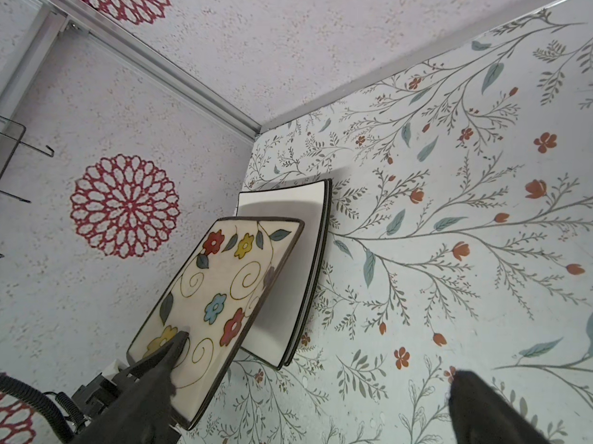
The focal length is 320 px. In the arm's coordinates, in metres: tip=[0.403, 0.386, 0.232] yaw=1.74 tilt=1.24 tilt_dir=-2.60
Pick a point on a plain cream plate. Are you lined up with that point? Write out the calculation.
Plain cream plate: at (293, 276)
Where the gripper would land if lowered vertically: (536, 419)
Error right in the image: about -0.198 m
Error up in the image: about 0.145 m
Image right, in the arm's axes = (cos(yaw), sin(yaw)) = (cos(1.74), sin(1.74)) = (-0.168, 0.986)
Image up, in the arm's axes = (-sin(yaw), cos(yaw)) = (-0.986, -0.168)
Move = error right * image right + error up * image up = -0.198 * (-0.168, 0.986) + 0.145 * (-0.986, -0.168) = (-0.110, -0.220) m
Goal = tip + move = (0.403, 0.386) + (-0.110, -0.220) = (0.293, 0.166) m
Distance to move = sqrt((-0.110)^2 + (-0.220)^2) = 0.246 m
Lined up (within 0.02 m)? 0.246 >= 0.02, so no
